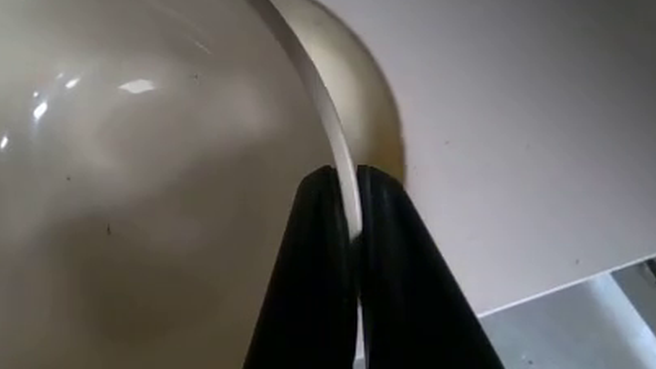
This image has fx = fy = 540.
Q1. How much distance separates the camera from point 480,258? Tell me briefly.
A1. Looks like 0.218 metres.

Q2. What is the Euclidean distance between point 160,175 and point 181,252? Tell me briefly.
A2. Roughly 0.030 metres in a straight line.

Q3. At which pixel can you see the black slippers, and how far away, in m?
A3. I can't see the black slippers here.

Q4. From the camera, how far is the bowl at pixel 51,214? Answer in a sentence.
A4. It's about 0.200 metres away.

